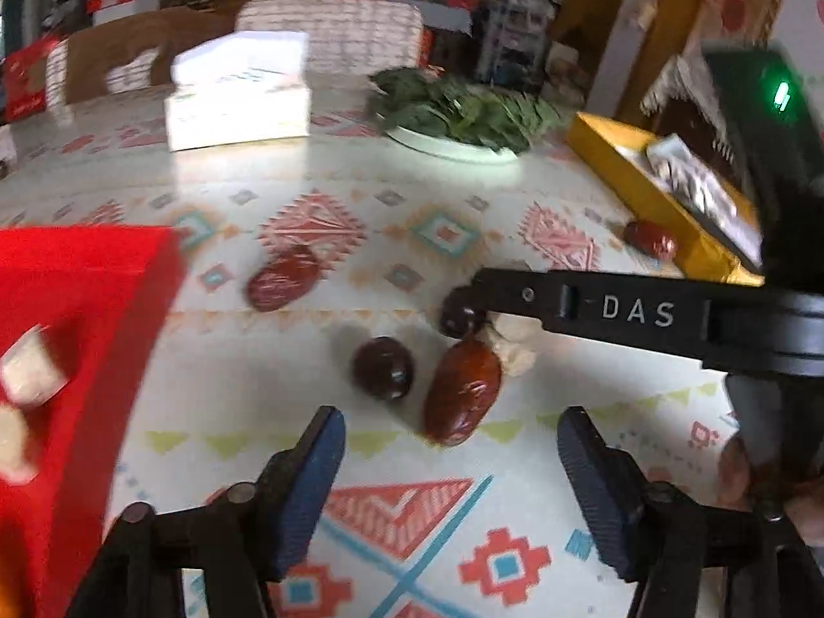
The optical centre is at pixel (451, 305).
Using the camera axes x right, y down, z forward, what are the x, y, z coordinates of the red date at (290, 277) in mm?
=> [-80, -15, 184]
